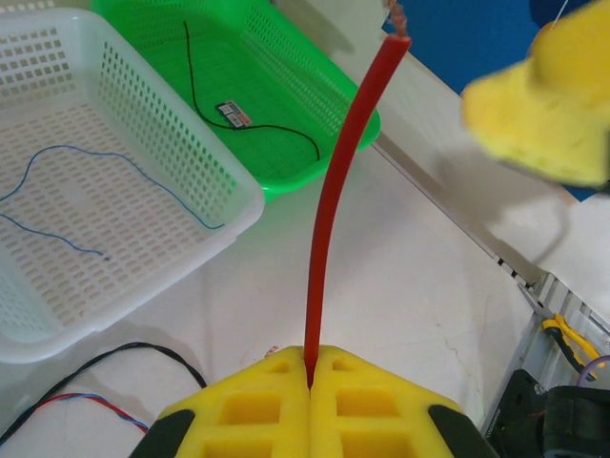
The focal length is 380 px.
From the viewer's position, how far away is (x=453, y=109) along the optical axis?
613 mm

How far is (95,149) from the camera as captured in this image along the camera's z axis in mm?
468

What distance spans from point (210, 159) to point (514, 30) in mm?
444

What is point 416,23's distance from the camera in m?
0.580

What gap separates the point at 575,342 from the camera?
0.569 metres

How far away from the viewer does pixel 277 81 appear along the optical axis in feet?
2.064

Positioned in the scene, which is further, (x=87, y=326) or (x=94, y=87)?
(x=94, y=87)

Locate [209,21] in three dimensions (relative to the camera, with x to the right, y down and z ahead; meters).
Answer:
(-0.160, -0.342, 0.616)

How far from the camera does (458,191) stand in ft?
2.245

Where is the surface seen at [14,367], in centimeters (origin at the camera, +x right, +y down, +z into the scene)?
(-26.5, 12.7, 33.8)

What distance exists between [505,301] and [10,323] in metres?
0.616

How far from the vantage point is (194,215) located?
46.5 cm

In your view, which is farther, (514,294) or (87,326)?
(514,294)

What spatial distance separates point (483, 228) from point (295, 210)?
0.377 metres

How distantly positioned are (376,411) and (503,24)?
59.7 cm

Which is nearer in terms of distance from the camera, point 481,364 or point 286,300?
point 286,300

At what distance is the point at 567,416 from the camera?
366mm

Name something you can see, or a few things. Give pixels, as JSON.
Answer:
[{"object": "red cable", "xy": [330, 218]}]
